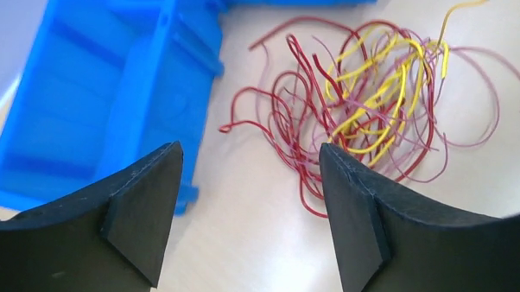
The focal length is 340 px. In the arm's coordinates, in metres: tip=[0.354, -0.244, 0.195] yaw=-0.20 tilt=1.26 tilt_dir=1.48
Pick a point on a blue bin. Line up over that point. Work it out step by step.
Blue bin: pixel (121, 70)
Going straight down, the gripper lands at: (321, 194)
Gap right in the image ≈ -0.234 m
Gap up in the image ≈ 0.157 m
Image right, in the arm's axes = (cos(yaw), sin(yaw)) = (cos(-0.20), sin(-0.20)) = (0.980, -0.199)
Image up, in the arm's axes = (-sin(yaw), cos(yaw)) = (0.199, 0.980)
Move = gap right × image right + gap up × image up = -0.234 × (0.980, -0.199) + 0.157 × (0.199, 0.980) = (-0.198, 0.200) m
Goal = tip + move = (0.354, -0.244) + (-0.198, 0.200) = (0.156, -0.044) m
Length of the move = √((-0.198)² + 0.200²) = 0.281 m
Already lined up (within 0.02 m)? 0.281 ≥ 0.02, so no
